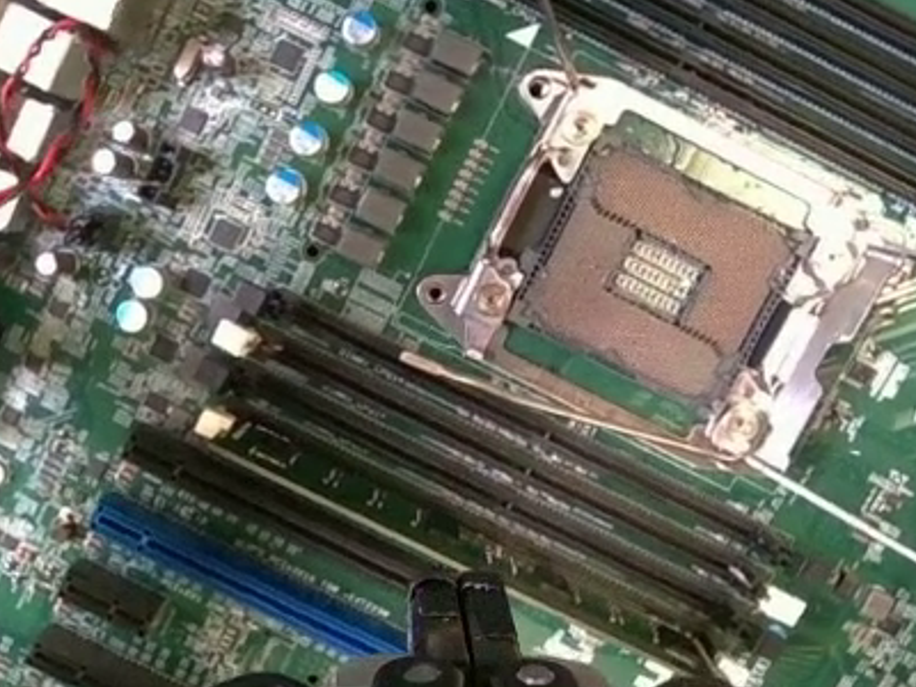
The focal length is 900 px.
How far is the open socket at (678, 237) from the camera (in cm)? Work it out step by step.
Real span ≈ 6.6 cm
Opposite edges: (614, 366), (734, 127)
Apparent span = √((734 − 614)² + (366 − 127)²) = 267 px
Depth = focal length × real span / apparent span = 900 × 6.6 / 267 = 22.2 cm
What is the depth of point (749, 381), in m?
0.225
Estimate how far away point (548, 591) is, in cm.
21.0
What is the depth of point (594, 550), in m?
0.227
